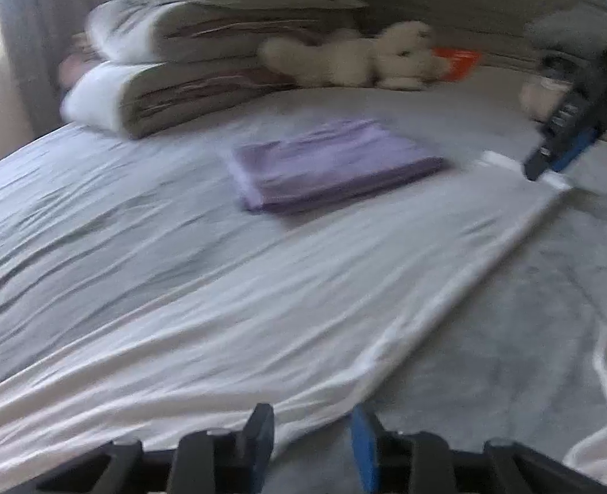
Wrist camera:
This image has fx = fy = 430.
**The point at x=129, y=36 — depth, in centimetres? Leave out the unit.**
78.0

**How far from the point at x=43, y=39 is the point at x=606, y=413, in centimetres? Leave out the unit.**
257.8

**Of the point at x=606, y=413 and the point at x=36, y=432, is the latter farther from the camera? Write 1 for yes and 0 for no.**
1

**Judging from the image, how far is the point at x=461, y=403 from the point at x=537, y=254, in centimetres? Leave out the unit.**
13.4

**Camera-to-point at x=43, y=39 range, in centimetres? Leave out the unit.**
181.6

**Which object has the greater depth, the point at x=439, y=9 or the point at x=461, y=403?**
point at x=439, y=9

